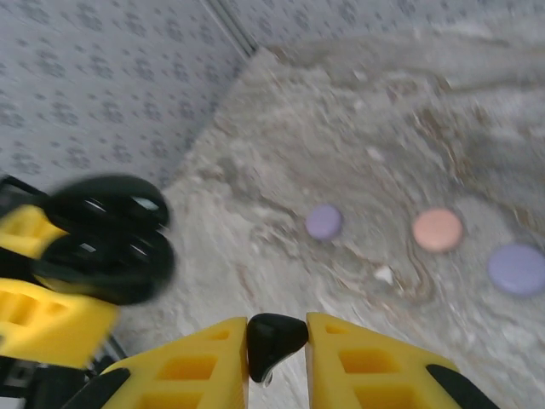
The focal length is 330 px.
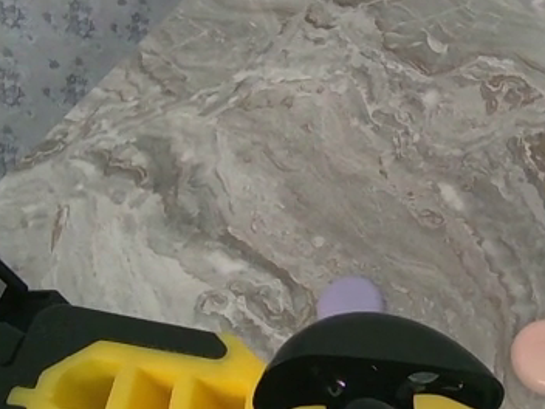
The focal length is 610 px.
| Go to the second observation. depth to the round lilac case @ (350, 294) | 44.1 cm |
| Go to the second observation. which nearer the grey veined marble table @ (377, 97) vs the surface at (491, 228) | the surface at (491, 228) |
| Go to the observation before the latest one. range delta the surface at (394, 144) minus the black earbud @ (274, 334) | 38.3 cm |
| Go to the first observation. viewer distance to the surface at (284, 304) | 43.9 cm |
